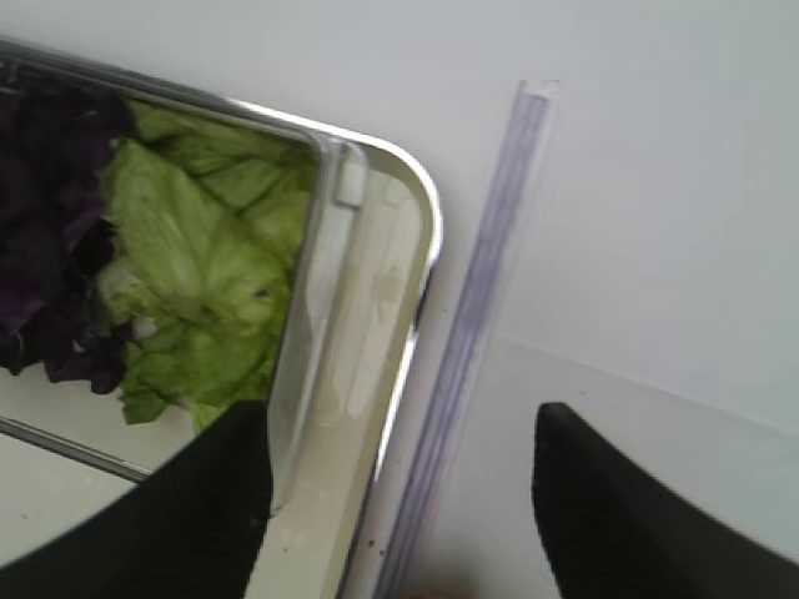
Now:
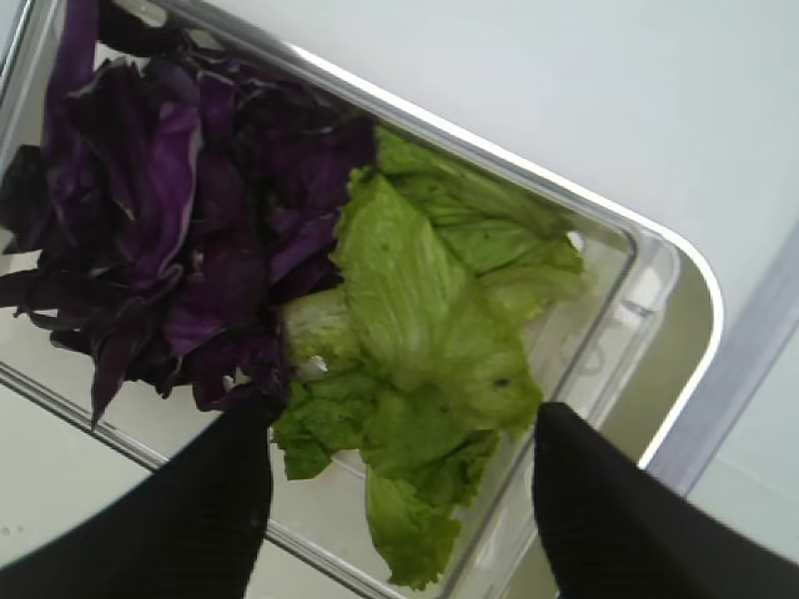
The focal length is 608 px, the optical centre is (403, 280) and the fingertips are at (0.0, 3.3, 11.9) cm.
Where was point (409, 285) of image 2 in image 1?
[172, 227]
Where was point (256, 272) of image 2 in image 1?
[51, 245]
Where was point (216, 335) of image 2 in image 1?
[40, 308]
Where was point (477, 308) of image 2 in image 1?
[233, 236]
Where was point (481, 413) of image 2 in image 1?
[248, 323]
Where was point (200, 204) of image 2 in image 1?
[3, 197]
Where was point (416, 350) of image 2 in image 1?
[186, 280]
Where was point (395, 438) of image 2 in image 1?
[205, 367]
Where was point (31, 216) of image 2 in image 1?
out of view
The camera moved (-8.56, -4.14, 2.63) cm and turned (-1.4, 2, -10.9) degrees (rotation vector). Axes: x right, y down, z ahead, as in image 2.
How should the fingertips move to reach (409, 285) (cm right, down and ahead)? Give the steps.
Same point in image 1: (172, 227)
Lens distortion: small
Corrected for the turn = (172, 227) rotated by (1.4, -2, 10.9) degrees = (163, 166)
Parallax in x = 163 - 409 = -246 px
Pixels from centre = 163 - 403 = -240 px
Depth = (focal length * move right - pixels from centre * move ahead) / parallax = (608 * (-8.56) - (-240) * 2.63) / (-246) = (-5204.48 - (-631.2)) / (-246) = -4573.28 / (-246) = 18.6 cm
Right of the camera = (x - centre x) * depth / focal length = (409 - 403) * 18.6 / 608 = 0.2 cm
Down from the camera = (y - centre y) * depth / focal length = (285 - 280) * 18.6 / 608 = 0.2 cm
From the fingertips = (right, down, depth) - fingertips = (0.2, 0.2, 18.6) - (0.0, 3.3, 11.9) = (0.2, -3.1, 6.7) cm
Is that point where the fingertips would close? no
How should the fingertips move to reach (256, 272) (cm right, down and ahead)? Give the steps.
Same point in image 1: (51, 245)
Lens distortion: small
Corrected for the turn = (51, 245) rotated by (1.4, -2, 10.9) degrees = (36, 160)
Parallax in x = 36 - 256 = -220 px
Pixels from centre = 36 - 403 = -367 px
Depth = (focal length * move right - pixels from centre * move ahead) / parallax = (608 * (-8.56) - (-367) * 2.63) / (-220) = (-5204.48 - (-965.21)) / (-220) = -4239.27 / (-220) = 19.3 cm
Right of the camera = (x - centre x) * depth / focal length = (256 - 403) * 19.3 / 608 = -4.7 cm
Down from the camera = (y - centre y) * depth / focal length = (272 - 280) * 19.3 / 608 = -0.3 cm
From the fingertips = (right, down, depth) - fingertips = (-4.7, -0.3, 19.3) - (0.0, 3.3, 11.9) = (-4.7, -3.6, 7.4) cm
Is that point where the fingertips would close? no
